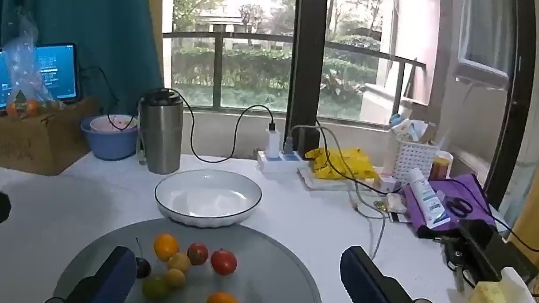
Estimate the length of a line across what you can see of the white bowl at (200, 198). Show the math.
Real size ≈ 17.4 cm
Edge pixels: (155, 198), (260, 198)
Apparent size = 260 − 155 = 105 px
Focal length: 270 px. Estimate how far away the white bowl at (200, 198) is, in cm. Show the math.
Depth = focal length × real size / apparent size = 270 × 17.4 / 105 = 44.7 cm
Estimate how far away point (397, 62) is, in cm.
188.7
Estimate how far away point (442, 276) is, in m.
0.29
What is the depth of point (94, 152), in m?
0.59
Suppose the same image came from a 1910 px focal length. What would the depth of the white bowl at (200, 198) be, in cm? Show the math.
Depth = focal length × real size / apparent size = 1910 × 17.4 / 105 = 316.5 cm
